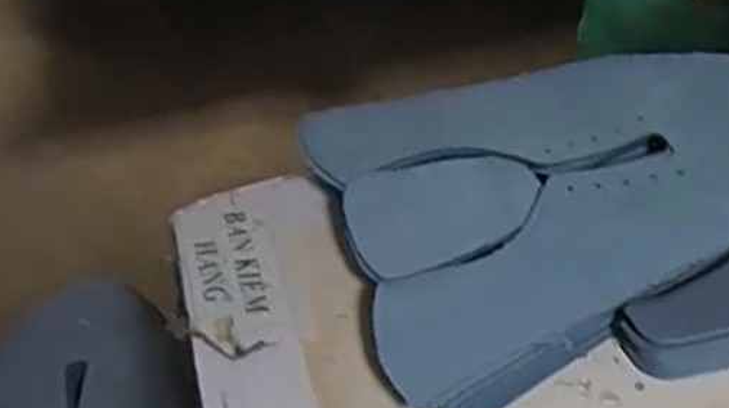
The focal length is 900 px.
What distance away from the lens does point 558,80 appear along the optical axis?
0.54 metres

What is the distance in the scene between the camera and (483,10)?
214.9 centimetres

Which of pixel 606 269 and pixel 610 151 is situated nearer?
pixel 606 269

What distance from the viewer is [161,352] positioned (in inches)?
31.75

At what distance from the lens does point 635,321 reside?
43.3 cm

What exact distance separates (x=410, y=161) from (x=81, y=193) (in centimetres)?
160.4

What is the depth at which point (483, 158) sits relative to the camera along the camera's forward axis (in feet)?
1.68

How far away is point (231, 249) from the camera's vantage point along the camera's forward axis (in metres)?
0.53

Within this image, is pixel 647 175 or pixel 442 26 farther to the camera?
pixel 442 26

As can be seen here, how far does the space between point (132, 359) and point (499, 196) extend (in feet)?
1.46

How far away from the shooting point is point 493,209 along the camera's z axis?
1.595 feet

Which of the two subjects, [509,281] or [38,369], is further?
[38,369]

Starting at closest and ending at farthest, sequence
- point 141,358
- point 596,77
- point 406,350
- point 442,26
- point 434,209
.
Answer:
1. point 406,350
2. point 434,209
3. point 596,77
4. point 141,358
5. point 442,26

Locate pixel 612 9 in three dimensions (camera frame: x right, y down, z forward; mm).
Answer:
(329, -259, 1193)

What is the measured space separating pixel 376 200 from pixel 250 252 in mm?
86

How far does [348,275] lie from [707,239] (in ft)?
0.63

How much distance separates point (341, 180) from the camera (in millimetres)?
505

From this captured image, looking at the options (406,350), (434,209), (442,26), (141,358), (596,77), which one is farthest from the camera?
(442,26)

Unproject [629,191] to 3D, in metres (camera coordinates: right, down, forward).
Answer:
(0.144, -0.007, 0.487)

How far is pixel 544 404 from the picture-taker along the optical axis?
0.44m

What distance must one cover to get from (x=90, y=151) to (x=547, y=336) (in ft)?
5.67

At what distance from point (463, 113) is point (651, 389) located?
189mm

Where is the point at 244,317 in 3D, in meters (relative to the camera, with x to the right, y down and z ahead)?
(-0.066, 0.063, 0.499)
